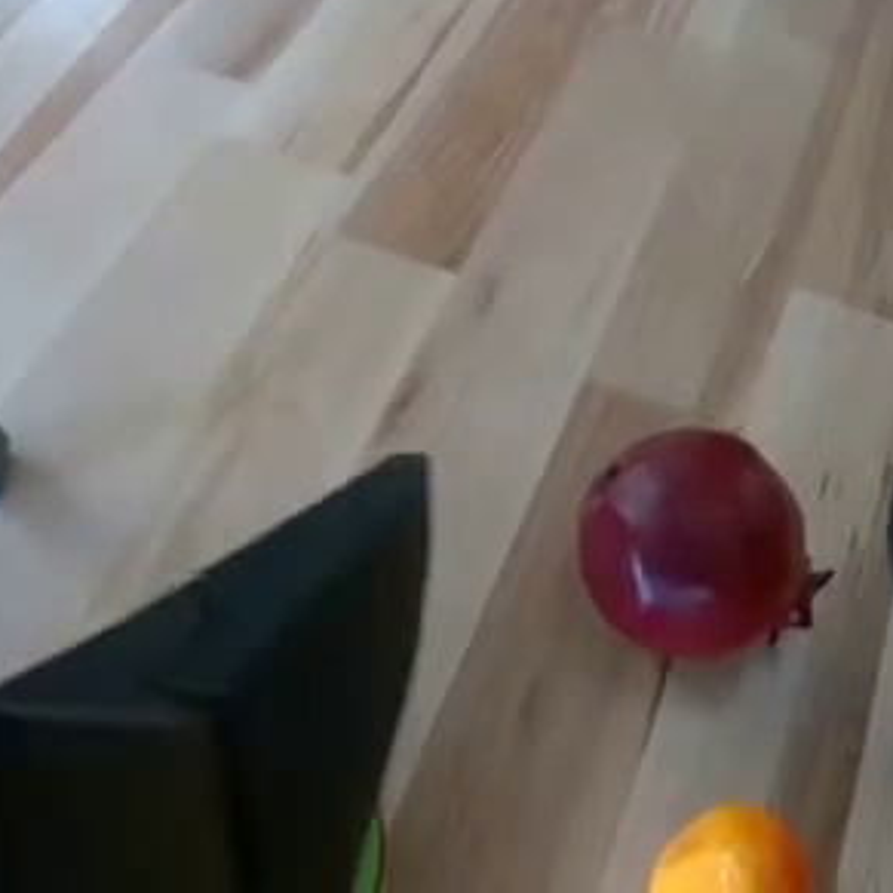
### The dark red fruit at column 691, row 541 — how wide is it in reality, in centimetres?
4.7cm

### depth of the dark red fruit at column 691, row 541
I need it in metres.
0.197m

